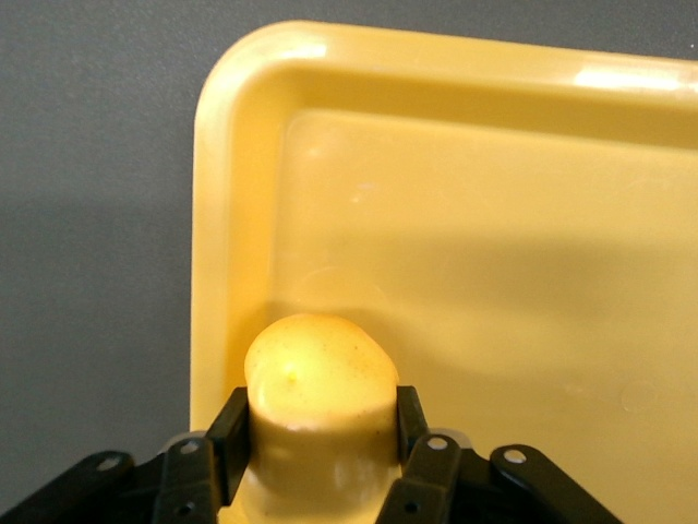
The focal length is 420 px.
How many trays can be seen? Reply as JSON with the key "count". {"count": 1}
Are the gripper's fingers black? Yes, the gripper's fingers are black.
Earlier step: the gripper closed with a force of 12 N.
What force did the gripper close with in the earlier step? The gripper closed with a force of 12 N.
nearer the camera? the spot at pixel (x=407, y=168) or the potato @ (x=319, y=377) The potato @ (x=319, y=377)
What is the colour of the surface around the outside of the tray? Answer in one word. Grey
